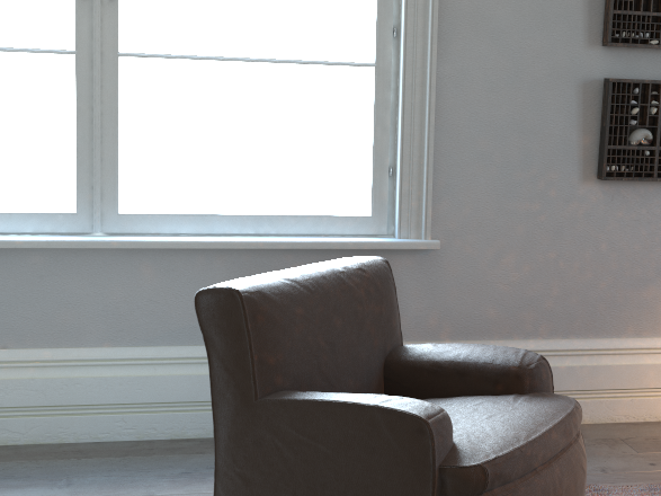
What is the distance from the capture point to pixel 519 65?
3.95 meters

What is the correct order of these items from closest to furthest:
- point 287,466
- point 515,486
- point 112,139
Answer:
1. point 515,486
2. point 287,466
3. point 112,139

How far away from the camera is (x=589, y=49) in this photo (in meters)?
3.97

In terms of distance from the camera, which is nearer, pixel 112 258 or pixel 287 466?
pixel 287 466

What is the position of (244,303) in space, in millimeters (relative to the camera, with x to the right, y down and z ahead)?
(-226, 148, 2703)

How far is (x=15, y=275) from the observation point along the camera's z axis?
381cm

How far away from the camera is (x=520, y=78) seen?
3955 millimetres

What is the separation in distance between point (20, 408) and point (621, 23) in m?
2.76

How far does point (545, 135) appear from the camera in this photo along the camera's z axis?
4.00 meters

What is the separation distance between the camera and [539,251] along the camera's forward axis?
4065mm

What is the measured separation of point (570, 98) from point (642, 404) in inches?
52.4

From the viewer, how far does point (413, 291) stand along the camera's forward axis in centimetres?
402

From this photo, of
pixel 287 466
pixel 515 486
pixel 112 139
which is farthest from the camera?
pixel 112 139

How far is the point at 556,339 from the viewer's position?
4.11 m

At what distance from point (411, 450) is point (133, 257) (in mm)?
1762

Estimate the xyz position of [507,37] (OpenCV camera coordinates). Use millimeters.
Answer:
(705, -839, 3924)

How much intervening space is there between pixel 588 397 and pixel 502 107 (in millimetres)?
1265

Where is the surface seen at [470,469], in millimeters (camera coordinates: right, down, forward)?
(337, 533, 2405)

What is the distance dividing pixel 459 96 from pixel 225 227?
106 cm

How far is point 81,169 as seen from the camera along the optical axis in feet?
12.6

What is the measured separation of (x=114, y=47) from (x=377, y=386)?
1637 mm

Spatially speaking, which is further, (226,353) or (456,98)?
(456,98)
